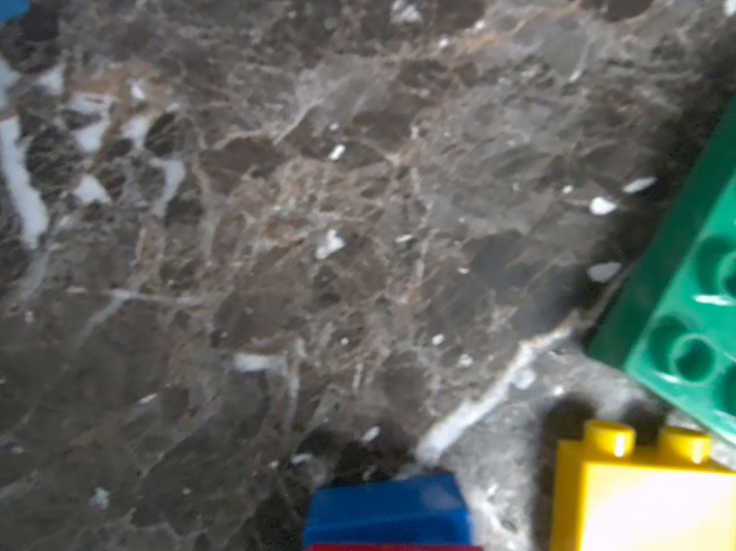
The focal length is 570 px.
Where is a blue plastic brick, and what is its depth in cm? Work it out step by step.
Pixel: (411, 510)
Endpoints: (309, 511), (467, 509)
Apparent span = √((467 - 309)² + (511 - 509)²) = 158 px
True span ≈ 3.1 cm
Distance = focal length × true span / apparent span = 570 × 3.1 / 158 = 11.2 cm
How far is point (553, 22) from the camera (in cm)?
12.4
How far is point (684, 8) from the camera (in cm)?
12.4
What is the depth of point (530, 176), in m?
0.124
